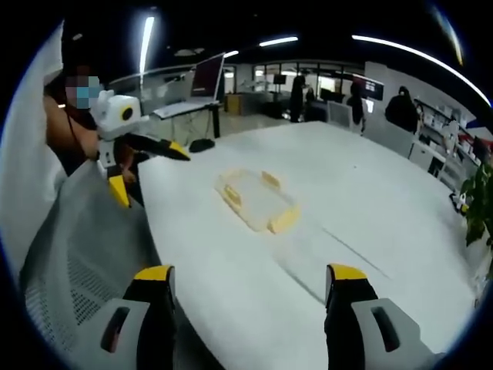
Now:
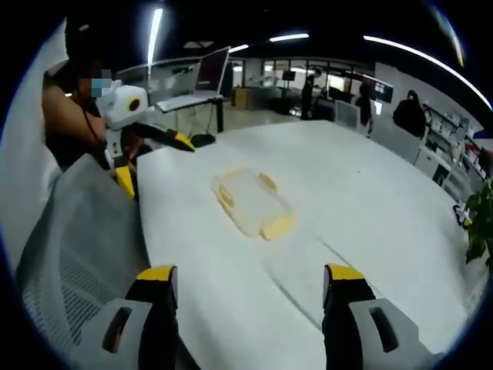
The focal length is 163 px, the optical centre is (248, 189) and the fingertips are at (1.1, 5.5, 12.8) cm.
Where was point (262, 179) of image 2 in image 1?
[265, 178]
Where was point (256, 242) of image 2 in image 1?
[263, 236]
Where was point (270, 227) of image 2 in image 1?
[276, 222]
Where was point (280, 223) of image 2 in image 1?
[284, 217]
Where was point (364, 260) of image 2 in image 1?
[369, 246]
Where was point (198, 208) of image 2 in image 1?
[203, 208]
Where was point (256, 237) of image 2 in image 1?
[264, 230]
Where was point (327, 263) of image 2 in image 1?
[330, 262]
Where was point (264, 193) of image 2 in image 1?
[268, 191]
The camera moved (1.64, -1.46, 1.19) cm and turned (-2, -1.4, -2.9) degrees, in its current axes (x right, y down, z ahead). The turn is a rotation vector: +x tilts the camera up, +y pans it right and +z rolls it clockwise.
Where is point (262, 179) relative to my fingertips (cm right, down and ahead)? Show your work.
Same point in image 1: (265, 178)
Lens distortion: small
With the camera's turn undone = (265, 178) rotated by (2, 1.4, 2.9) degrees = (270, 173)
Disparity in x = 270 − 262 = 8 px, too small to triangulate
Depth ≈ 36.0 cm
Right of the camera = (x − centre x) × depth ÷ focal length = (262 − 248) × 36.0 ÷ 163 = 3.1 cm
Down from the camera = (y − centre y) × depth ÷ focal length = (179 − 189) × 36.0 ÷ 163 = -2.2 cm
Offset = (right, down, depth) − fingertips = (3.1, -2.2, 36.0) − (1.1, 5.5, 12.8) = (2.0, -7.7, 23.2) cm
Is that point where the fingertips would close? no
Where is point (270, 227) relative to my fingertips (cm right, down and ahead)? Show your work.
Same point in image 1: (276, 222)
Lens distortion: small
With the camera's turn undone = (276, 222) rotated by (2, 1.4, 2.9) degrees = (278, 218)
Disparity in y = 218 − 227 = -9 px, too small to triangulate
Depth ≈ 26.0 cm
Right of the camera ≈ 3.6 cm
Down from the camera ≈ 6.2 cm
Offset = (right, down, depth) − fingertips = (3.6, 6.2, 26.0) − (1.1, 5.5, 12.8) = (2.5, 0.7, 13.2) cm
Is that point where the fingertips would close? no
